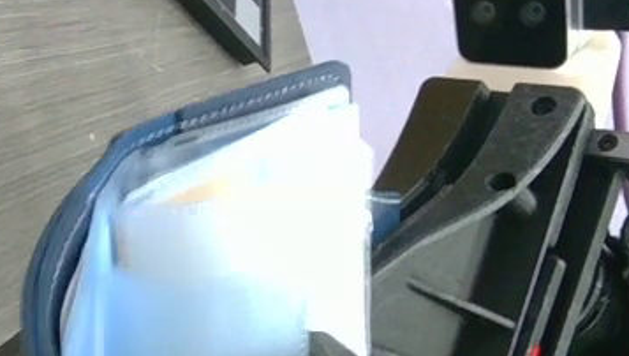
At what distance from the camera does the point at <34, 351> appear? Answer in centimeters.
Answer:
10.5
Give me the depth of the point at <185, 192>. Answer in centimeters.
Answer:
12.5
Which would the camera see as farther away: the point at <60, 240> or the point at <541, 214>?
Answer:
point at <541, 214>
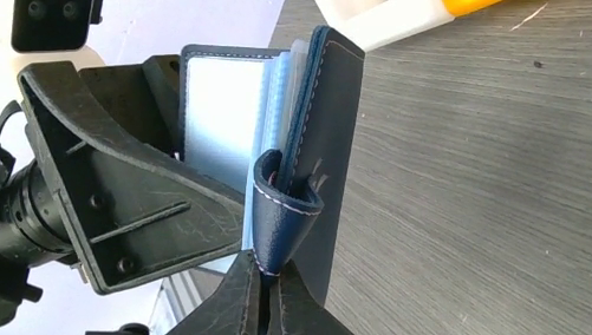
At what distance from the camera does the point at <573, 316> appear? Answer in centimeters.
Answer:
24.0
Give me the depth of the point at <506, 291>. Answer in centimeters.
Answer:
27.5
Which would the camera see as farther away: the point at <560, 320> or the point at <518, 136>?
Answer:
point at <518, 136>
